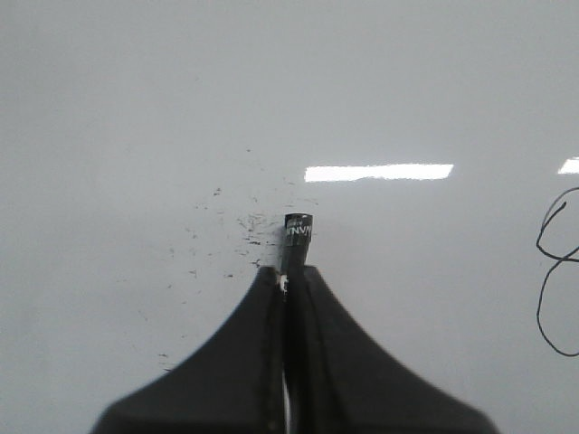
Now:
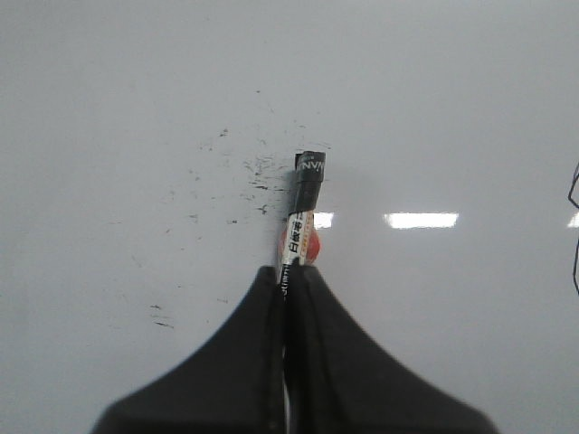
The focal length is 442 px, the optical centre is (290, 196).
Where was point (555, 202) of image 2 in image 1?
[525, 250]
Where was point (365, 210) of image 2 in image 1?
[350, 260]
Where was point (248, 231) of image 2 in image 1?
[243, 284]
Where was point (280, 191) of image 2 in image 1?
[272, 245]
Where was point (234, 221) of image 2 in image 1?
[230, 276]
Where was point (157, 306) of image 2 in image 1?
[165, 355]
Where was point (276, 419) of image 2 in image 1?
on the gripper
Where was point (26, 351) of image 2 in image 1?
[49, 396]
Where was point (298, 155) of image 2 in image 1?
[287, 217]
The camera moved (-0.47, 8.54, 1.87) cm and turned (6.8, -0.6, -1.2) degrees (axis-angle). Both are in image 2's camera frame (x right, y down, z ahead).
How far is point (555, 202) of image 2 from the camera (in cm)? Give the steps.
In image 1: (525, 250)
Lens distortion: small
Corrected for the turn = (525, 250) rotated by (-6.8, 0.6, 1.2) degrees = (535, 310)
Shift in y = 310 - 202 = 108 px
Pixels from centre = 310 - 196 = 114 px
Depth = (focal length * move down - pixels from centre * move ahead) / shift = (442 * 8.54 - 114 * 1.87) / 108 = (3774.68 - 213.18) / 108 = 3561.5 / 108 = 33.0 cm
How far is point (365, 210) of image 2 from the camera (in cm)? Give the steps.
In image 1: (350, 260)
Lens distortion: small
Corrected for the turn = (350, 260) rotated by (-6.8, 0.6, 1.2) degrees = (354, 316)
Shift in y = 316 - 210 = 106 px
Pixels from centre = 316 - 196 = 120 px
Depth = (focal length * move down - pixels from centre * move ahead) / shift = (442 * 8.54 - 120 * 1.87) / 106 = (3774.68 - 224.4) / 106 = 3550.28 / 106 = 33.5 cm
